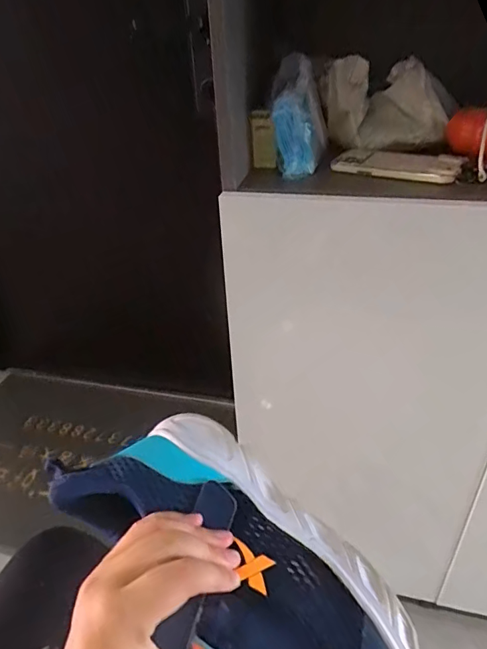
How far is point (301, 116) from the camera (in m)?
0.526
